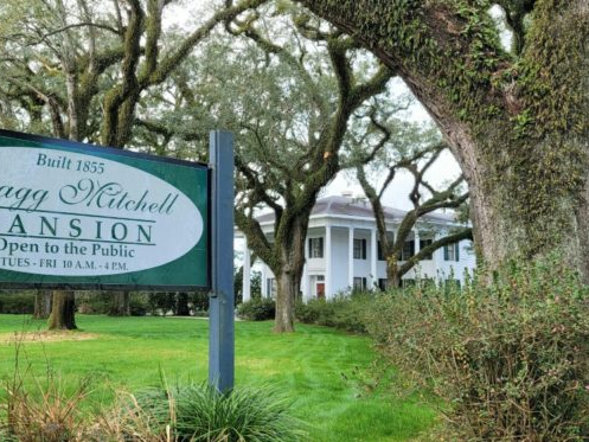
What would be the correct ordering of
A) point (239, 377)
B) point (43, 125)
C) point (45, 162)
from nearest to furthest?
point (45, 162), point (239, 377), point (43, 125)

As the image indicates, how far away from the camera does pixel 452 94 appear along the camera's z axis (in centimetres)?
569

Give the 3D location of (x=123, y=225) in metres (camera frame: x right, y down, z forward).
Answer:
(-1.06, 0.03, 3.90)

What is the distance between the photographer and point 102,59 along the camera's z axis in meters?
16.3

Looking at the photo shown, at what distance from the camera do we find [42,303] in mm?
24889

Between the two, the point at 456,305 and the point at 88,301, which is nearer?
the point at 456,305

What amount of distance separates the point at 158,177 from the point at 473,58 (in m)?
3.03

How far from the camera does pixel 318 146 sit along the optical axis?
59.2ft

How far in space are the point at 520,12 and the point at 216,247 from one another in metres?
9.36

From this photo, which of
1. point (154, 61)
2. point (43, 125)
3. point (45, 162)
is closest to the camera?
point (45, 162)

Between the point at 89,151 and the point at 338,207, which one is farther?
the point at 338,207

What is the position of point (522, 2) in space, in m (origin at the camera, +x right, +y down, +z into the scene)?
(3.63, -3.50, 10.74)

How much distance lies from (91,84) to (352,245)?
19.3 metres

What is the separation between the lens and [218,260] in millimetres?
4299

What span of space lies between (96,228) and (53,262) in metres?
0.33

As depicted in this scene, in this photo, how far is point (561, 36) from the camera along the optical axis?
5.48 m

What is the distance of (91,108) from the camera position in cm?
1927

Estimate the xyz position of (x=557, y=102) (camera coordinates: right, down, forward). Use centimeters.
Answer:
(210, -95, 539)

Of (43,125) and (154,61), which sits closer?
(154,61)

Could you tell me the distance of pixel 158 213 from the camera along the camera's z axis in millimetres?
4086

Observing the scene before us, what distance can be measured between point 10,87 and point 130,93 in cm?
556

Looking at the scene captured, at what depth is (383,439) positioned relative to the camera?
530 cm

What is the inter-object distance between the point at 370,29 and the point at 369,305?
33.8 feet
